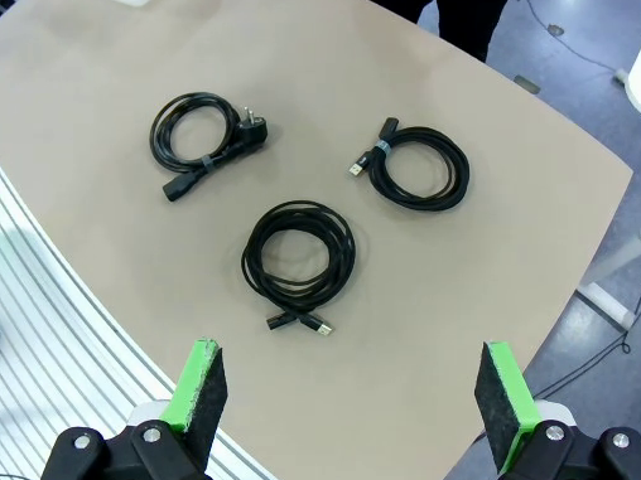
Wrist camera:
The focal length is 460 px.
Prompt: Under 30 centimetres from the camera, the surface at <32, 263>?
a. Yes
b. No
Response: b

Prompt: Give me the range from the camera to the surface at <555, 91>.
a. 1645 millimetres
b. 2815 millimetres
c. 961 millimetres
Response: a

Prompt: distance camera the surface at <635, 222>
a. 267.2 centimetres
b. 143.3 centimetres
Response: b

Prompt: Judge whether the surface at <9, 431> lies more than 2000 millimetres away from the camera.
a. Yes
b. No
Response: b

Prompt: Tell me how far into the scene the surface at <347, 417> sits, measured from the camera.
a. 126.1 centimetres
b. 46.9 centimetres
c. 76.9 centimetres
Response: b

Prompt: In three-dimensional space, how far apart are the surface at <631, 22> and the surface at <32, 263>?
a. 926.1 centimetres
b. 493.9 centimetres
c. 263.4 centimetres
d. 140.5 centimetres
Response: c

